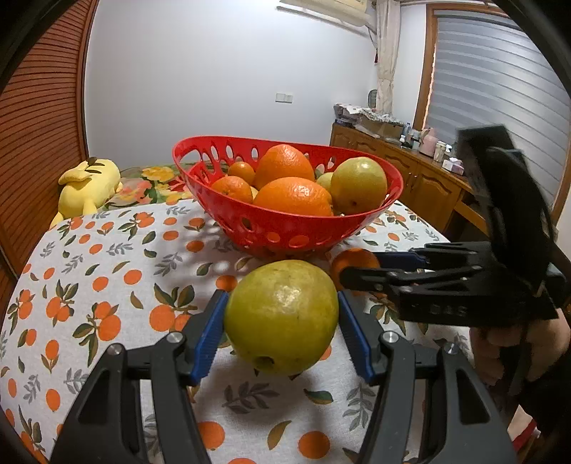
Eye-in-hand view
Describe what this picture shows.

In a room with a window and a wooden cabinet, black gripper fingers are around a yellow-green fruit on a table covered with an orange-patterned cloth, while a hand holds a black device at the right.

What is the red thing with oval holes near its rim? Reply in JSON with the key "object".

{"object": "bowl"}

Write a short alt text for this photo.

A robot gripper reaches over a patterned tablecloth toward a round fruit, with a red bowl of fruit behind it.

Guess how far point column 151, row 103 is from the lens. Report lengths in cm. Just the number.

140

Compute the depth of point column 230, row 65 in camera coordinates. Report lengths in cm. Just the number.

145

